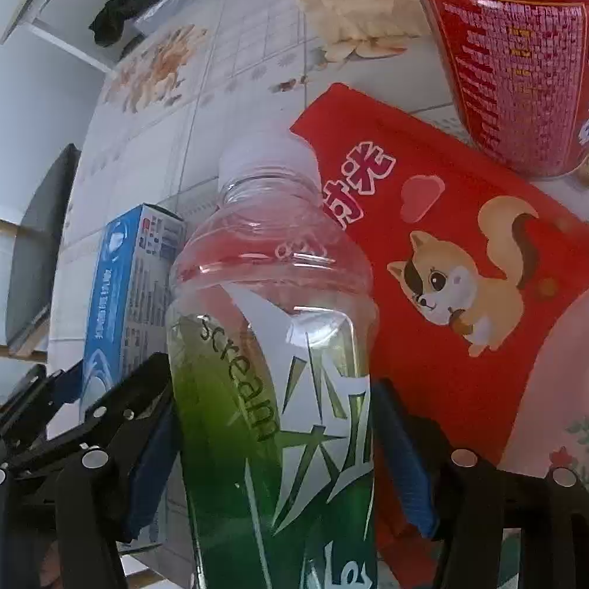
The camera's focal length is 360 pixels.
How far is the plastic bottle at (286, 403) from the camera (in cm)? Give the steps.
True span: about 5.4 cm
Opposite edges: (177, 406), (368, 402)
Apparent span = sqrt((368 - 177)^2 + (406 - 402)^2) = 191 px
Depth = focal length * true span / apparent span = 360 * 5.4 / 191 = 10.2 cm
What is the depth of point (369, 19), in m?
0.14
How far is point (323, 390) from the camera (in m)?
0.09
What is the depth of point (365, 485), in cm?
9.1
